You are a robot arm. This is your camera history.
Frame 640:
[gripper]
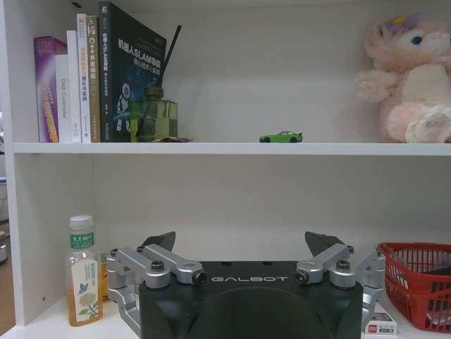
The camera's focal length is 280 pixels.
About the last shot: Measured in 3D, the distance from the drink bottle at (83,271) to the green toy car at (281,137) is 0.449 m.
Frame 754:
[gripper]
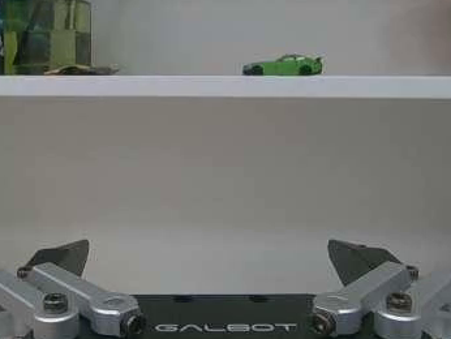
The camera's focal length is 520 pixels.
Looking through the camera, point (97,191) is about 0.707 m away.
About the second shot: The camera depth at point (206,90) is 0.441 m.
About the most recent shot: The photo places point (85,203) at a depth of 0.710 m.
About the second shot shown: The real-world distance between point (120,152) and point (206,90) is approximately 0.290 m.
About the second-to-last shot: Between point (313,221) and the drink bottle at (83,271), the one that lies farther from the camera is point (313,221).
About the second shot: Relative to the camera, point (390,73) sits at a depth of 0.671 m.
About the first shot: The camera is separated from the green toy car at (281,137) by 0.527 m.
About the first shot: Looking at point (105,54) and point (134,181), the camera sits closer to point (105,54).
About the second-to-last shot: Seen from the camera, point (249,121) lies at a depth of 0.676 m.
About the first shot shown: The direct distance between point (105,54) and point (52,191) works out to 0.306 m.
